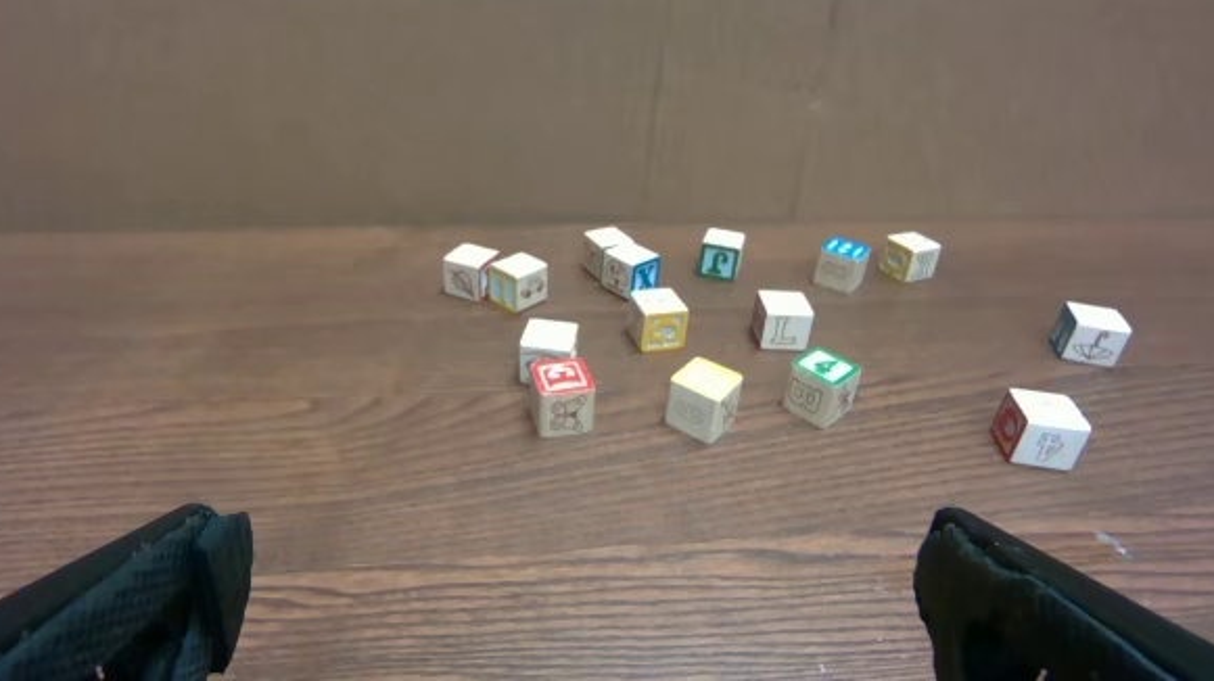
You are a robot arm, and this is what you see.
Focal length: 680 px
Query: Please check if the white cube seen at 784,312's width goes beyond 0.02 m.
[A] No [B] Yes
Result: B
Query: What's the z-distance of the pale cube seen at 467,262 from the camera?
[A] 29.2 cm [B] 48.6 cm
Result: B
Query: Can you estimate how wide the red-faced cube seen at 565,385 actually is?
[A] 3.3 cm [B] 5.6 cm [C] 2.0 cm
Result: A
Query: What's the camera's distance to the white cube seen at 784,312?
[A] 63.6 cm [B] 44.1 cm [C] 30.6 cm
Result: B
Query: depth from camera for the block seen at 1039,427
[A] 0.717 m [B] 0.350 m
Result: B
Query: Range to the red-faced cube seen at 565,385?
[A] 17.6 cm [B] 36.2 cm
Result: B
